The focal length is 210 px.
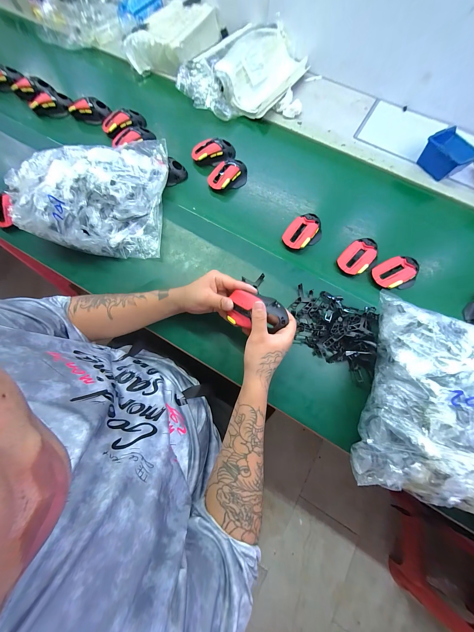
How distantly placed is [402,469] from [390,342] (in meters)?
0.190

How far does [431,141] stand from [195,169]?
595 millimetres

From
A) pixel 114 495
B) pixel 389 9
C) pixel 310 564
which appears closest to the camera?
pixel 114 495

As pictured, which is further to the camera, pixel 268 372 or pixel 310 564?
pixel 310 564

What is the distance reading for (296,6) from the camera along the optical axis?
0.599 metres

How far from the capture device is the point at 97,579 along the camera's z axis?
0.154 m

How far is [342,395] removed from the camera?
435 millimetres

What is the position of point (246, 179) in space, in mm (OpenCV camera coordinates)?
(26, -375, 588)

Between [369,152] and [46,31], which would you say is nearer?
[369,152]

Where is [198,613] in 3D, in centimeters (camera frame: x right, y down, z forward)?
(-3.5, 26.9, 19.4)

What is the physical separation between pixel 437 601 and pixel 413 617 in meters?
0.235

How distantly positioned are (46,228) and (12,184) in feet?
0.413

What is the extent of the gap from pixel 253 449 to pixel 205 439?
0.490 feet

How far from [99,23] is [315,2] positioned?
0.666m

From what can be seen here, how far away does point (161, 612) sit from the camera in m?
0.160

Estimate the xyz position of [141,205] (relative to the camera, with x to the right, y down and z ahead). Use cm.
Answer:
(-21.9, -25.3, 49.1)

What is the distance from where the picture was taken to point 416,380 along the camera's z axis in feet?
1.081

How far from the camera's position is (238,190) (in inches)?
22.66

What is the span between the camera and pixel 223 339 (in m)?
0.464

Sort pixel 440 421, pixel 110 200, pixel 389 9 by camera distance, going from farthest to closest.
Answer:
1. pixel 389 9
2. pixel 110 200
3. pixel 440 421

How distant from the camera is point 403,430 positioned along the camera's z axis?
1.041 feet

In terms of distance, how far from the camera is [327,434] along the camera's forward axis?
41.4cm

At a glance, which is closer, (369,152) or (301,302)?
(301,302)
